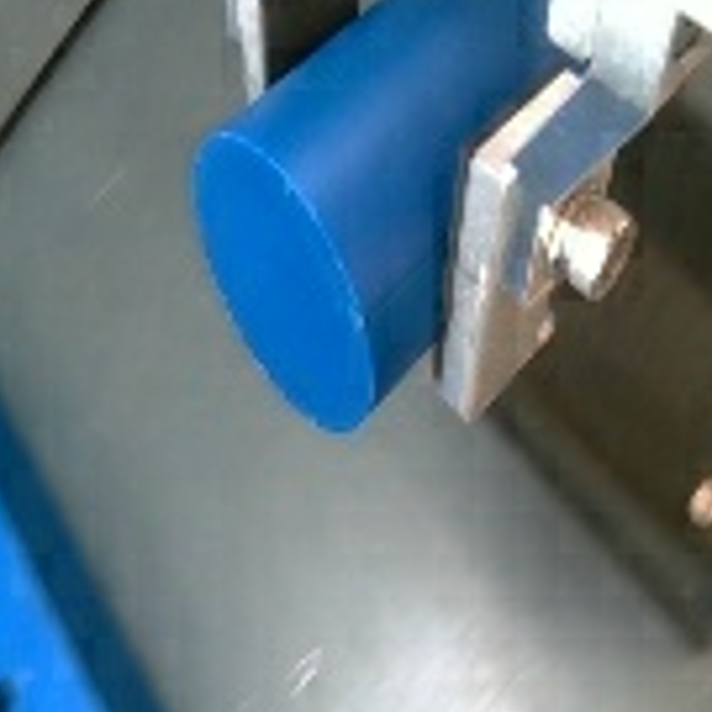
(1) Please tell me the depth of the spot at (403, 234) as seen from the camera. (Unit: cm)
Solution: 12.3cm
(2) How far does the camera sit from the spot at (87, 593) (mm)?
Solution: 337mm
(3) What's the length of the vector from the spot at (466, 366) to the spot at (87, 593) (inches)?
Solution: 10.1in
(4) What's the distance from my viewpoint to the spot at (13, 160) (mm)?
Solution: 431mm
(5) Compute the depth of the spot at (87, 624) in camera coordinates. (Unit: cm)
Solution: 31.7cm
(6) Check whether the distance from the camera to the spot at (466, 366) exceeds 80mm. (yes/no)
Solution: yes
